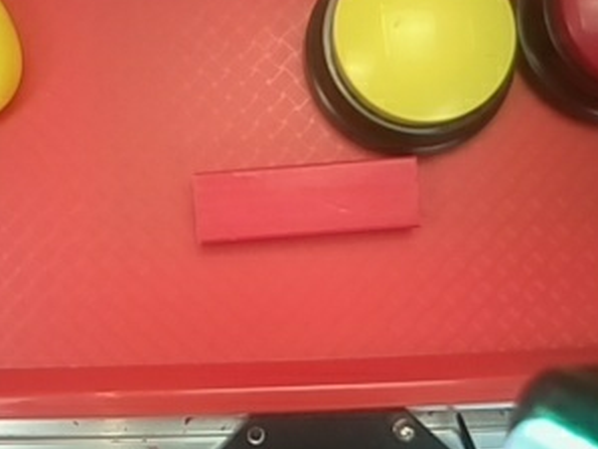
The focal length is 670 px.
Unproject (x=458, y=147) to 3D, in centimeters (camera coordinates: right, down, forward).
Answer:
(7.1, -3.4, 30.1)

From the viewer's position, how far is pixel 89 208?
29.2 cm

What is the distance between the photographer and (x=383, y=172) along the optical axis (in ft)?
0.949

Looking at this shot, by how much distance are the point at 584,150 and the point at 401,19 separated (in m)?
0.105

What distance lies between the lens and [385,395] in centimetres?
28.2

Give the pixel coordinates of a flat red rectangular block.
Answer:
(305, 200)

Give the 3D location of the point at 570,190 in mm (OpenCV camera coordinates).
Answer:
(123, -16, 303)

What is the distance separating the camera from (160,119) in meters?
0.296

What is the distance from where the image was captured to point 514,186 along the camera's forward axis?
0.990 ft

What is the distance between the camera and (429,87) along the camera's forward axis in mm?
278

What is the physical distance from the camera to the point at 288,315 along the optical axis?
0.968 feet

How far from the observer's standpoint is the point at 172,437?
30.5cm

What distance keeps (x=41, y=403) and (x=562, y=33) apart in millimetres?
272

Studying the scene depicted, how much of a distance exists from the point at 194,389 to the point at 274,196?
90mm

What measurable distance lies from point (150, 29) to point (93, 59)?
0.029m
